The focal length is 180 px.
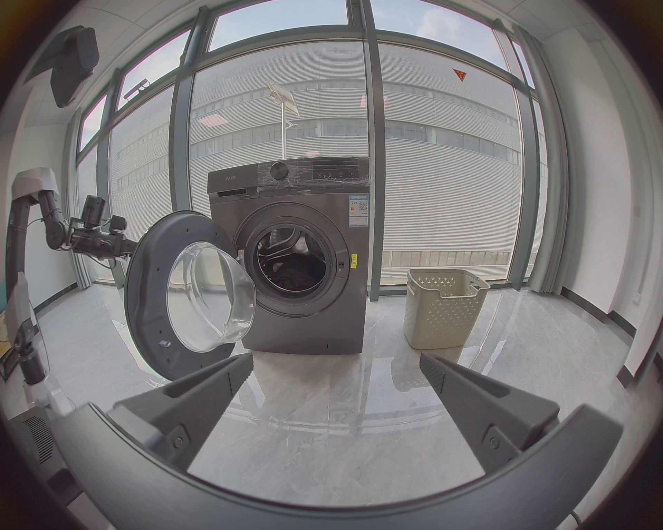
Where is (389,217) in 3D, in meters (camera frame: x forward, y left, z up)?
(1.174, -0.389, 0.325)

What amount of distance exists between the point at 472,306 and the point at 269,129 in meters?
1.596

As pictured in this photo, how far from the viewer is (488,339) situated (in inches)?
30.64

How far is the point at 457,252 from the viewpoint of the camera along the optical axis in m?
1.279

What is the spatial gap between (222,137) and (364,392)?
1785 mm

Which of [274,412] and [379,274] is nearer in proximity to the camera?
[274,412]

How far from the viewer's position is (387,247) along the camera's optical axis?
1.255 m

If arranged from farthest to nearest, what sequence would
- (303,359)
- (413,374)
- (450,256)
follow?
(450,256), (303,359), (413,374)

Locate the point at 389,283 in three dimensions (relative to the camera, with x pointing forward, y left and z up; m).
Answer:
(1.353, -0.442, -0.142)

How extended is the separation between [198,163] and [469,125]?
2.087 meters

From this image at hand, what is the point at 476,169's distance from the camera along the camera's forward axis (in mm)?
1025

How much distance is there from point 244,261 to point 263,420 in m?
0.600

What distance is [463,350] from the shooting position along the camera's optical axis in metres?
0.748

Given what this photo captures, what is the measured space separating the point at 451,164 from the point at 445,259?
731mm

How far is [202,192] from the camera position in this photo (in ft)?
3.863

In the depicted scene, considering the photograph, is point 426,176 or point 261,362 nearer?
point 261,362

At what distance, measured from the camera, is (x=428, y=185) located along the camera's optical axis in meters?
1.088

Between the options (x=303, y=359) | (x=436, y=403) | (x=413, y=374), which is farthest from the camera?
(x=303, y=359)

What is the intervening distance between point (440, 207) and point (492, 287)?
0.974 m

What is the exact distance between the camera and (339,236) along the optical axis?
613 mm

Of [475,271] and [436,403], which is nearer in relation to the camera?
[436,403]

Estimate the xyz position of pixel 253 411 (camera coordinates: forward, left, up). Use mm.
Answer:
(518, 293, -545)

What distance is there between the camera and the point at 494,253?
4.169 ft
